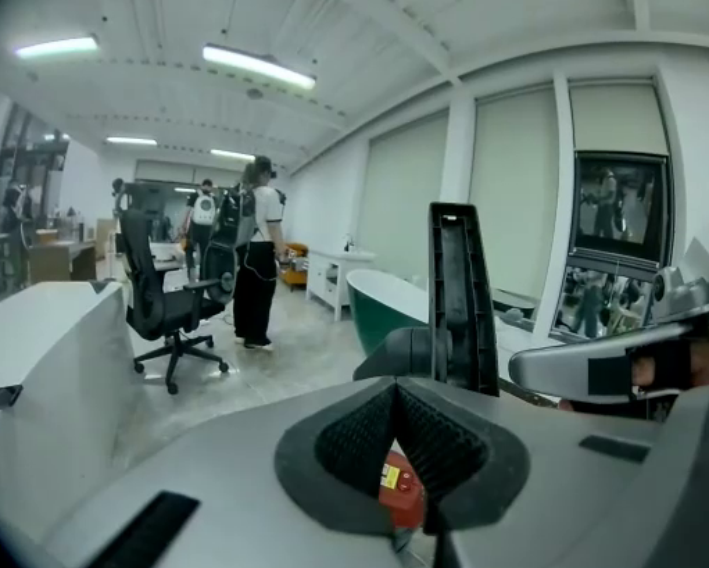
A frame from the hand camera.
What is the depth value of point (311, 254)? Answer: about 293.8 centimetres
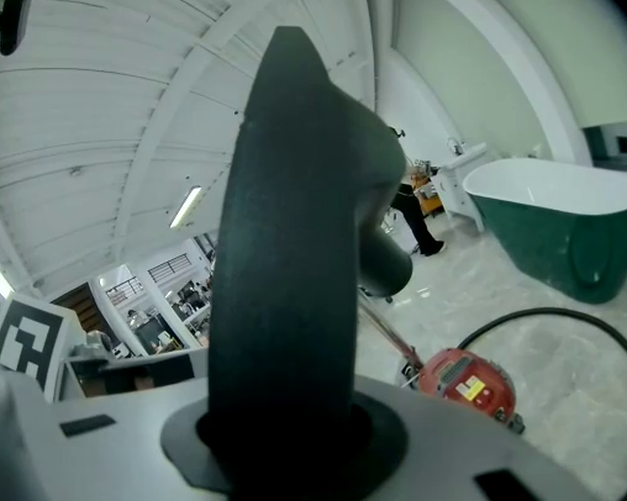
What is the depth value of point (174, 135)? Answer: about 175.8 centimetres
